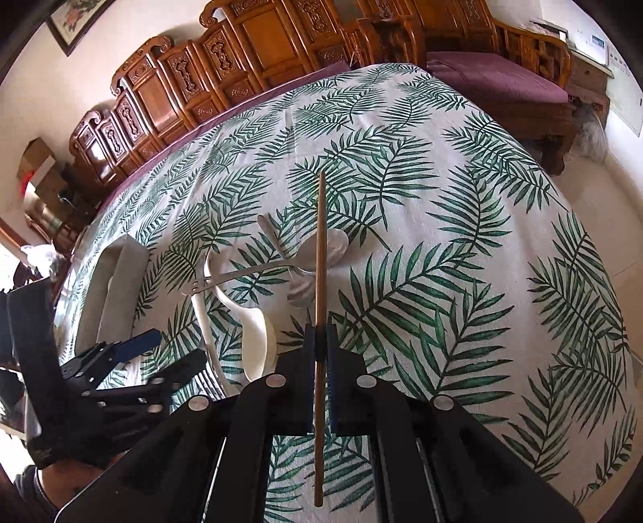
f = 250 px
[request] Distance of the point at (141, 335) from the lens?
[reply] 0.189m
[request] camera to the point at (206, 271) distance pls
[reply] 0.256m
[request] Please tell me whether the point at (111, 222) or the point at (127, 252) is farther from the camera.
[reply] the point at (111, 222)
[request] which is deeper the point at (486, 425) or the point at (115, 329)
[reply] the point at (115, 329)
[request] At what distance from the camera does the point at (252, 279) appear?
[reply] 0.234m
